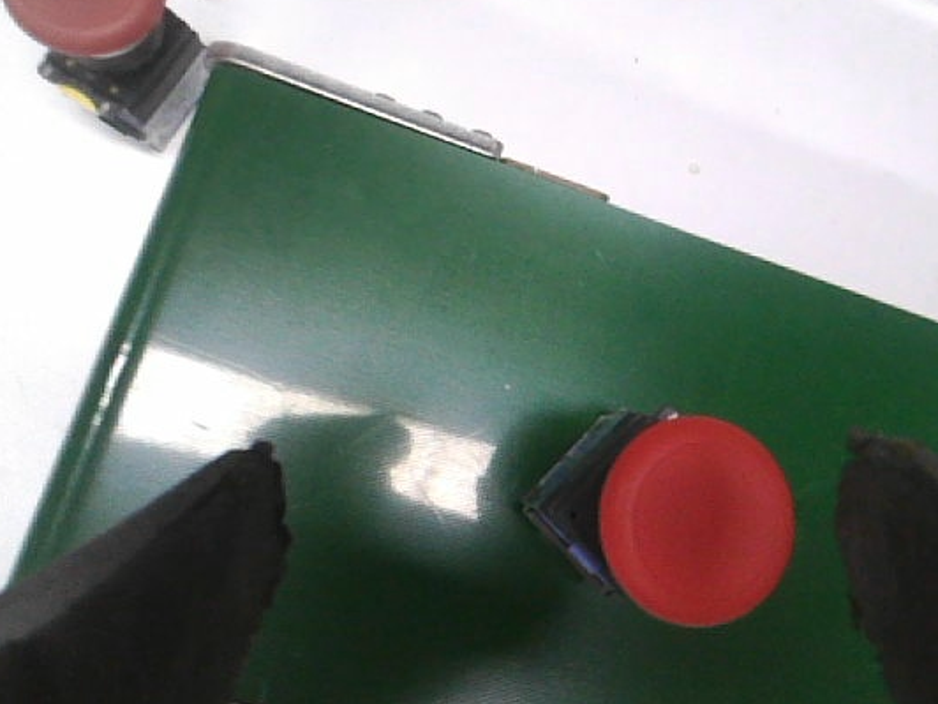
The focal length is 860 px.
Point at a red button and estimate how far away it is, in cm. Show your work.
Pixel: (697, 503)
Edges: (697, 417), (697, 625)
Apparent span = 625 - 417 = 208 px
Real span: about 3.6 cm
Depth = focal length * real span / apparent span = 860 * 3.6 / 208 = 14.9 cm
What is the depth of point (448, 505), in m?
0.223
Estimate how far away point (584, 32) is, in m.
0.326
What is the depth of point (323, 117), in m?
0.229
